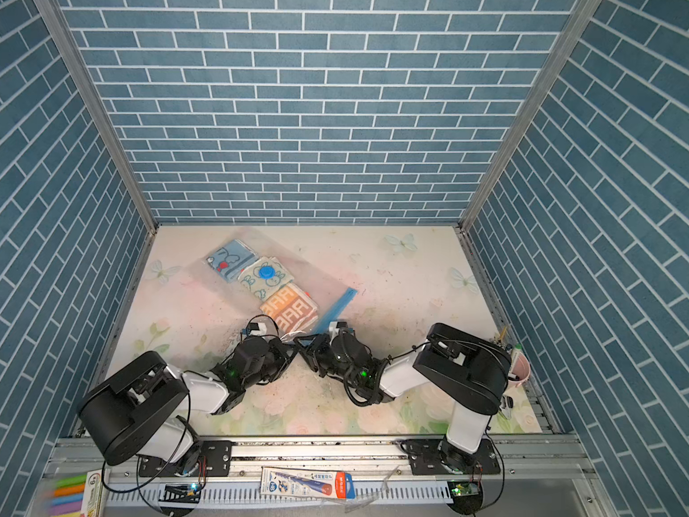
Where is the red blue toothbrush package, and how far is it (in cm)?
(292, 482), 71.4 cm
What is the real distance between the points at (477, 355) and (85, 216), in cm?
96.3
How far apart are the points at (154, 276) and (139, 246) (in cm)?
18.4
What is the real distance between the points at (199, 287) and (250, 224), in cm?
31.8
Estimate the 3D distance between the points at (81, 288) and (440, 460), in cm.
97.0
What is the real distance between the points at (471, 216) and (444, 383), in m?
0.933
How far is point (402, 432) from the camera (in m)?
0.796
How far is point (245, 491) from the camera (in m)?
0.717
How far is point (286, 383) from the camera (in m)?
0.867
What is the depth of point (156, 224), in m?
1.270
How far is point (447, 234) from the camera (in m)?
1.223
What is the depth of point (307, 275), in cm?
109.5
